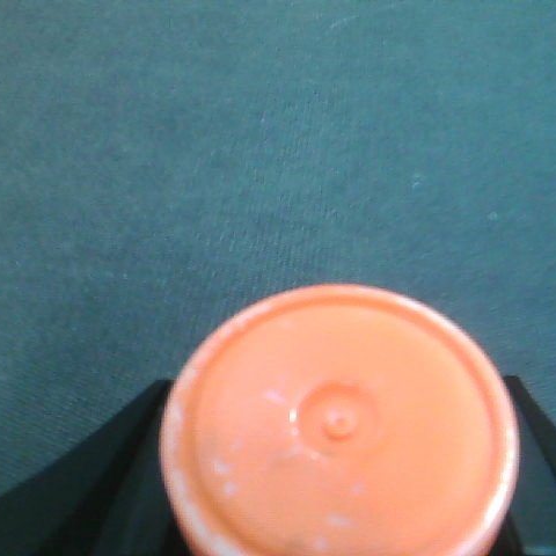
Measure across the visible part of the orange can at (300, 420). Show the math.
True size ~ 4.9 cm
Opposite edges: (163, 420), (514, 420)
Size in the image = 514 - 163 = 351 px
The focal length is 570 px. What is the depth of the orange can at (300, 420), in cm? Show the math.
Distance from the camera = focal length * true size / size in the image = 570 * 4.9 / 351 = 8.0 cm
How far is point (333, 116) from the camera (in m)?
0.27
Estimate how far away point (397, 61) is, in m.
0.30
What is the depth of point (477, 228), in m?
0.23
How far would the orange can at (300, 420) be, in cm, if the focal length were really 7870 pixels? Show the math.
Distance from the camera = focal length * true size / size in the image = 7870 * 4.9 / 351 = 109.9 cm
